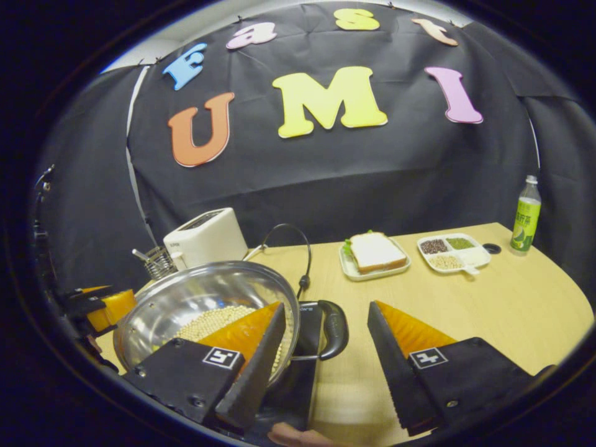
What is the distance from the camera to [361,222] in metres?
0.67

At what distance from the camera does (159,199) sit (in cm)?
64.7

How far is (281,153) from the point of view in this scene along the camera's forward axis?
2.051ft

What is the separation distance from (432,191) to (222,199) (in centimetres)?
74.1

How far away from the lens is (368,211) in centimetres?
64.8

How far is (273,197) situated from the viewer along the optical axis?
2.209 ft

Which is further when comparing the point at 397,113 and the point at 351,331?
the point at 397,113

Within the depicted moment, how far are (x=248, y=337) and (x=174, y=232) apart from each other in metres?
0.43

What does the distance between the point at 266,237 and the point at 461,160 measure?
0.78m

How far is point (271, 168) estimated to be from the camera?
0.64 meters

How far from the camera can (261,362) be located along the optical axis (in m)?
0.08

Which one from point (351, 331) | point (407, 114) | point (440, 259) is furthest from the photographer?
point (407, 114)

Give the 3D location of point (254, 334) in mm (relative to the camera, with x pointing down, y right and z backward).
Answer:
(75, -29, -102)

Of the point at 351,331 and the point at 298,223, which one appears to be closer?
the point at 351,331

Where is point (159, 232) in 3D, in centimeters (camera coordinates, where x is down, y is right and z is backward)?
(3.6, -56.6, -67.1)

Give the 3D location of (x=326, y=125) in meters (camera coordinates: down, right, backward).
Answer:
(-0.367, 0.084, -0.581)

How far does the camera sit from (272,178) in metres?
0.65

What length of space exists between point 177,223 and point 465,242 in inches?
37.52

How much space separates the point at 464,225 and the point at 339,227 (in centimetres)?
50.6

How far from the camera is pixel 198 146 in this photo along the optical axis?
2.061 feet

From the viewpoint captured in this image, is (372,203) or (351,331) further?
(372,203)

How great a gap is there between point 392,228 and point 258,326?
0.65 meters

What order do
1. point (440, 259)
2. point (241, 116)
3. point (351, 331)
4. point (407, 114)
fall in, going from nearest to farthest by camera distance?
point (351, 331) → point (440, 259) → point (407, 114) → point (241, 116)
